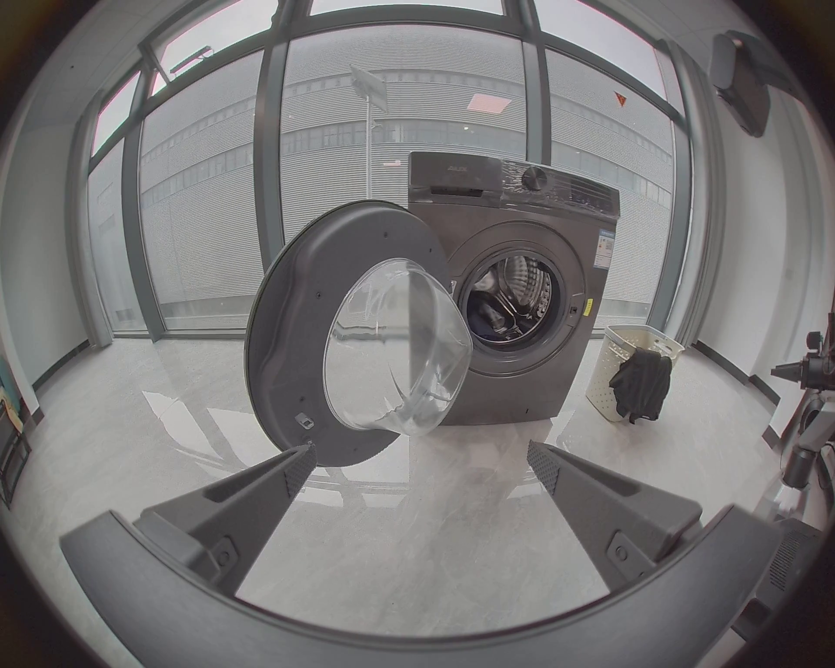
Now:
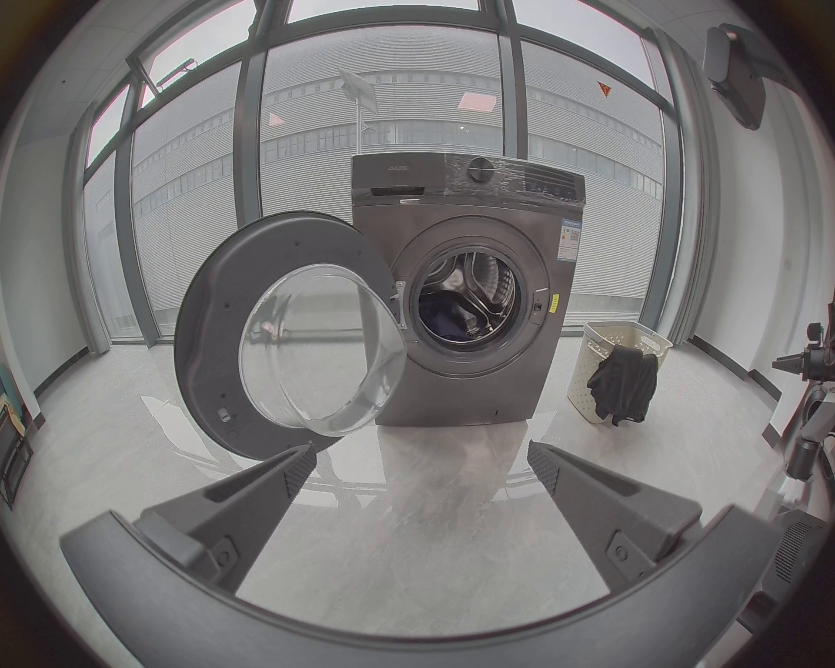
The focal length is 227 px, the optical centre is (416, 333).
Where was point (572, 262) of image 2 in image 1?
[605, 270]
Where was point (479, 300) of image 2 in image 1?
[509, 302]
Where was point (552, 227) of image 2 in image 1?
[591, 236]
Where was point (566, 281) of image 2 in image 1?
[599, 287]
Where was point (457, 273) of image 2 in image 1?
[490, 274]
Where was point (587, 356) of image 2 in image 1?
[608, 357]
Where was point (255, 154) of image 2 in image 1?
[276, 145]
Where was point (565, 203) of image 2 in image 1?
[603, 215]
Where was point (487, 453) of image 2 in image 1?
[519, 450]
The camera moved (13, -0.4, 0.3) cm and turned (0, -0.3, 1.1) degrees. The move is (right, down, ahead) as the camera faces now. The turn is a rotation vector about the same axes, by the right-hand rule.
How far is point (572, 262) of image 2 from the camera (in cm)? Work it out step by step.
In image 1: (605, 270)
Lens distortion: too large to triangulate
Depth ≈ 52.4 cm
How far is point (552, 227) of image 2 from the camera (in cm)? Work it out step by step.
In image 1: (591, 236)
Lens distortion: too large to triangulate
Depth ≈ 48.5 cm
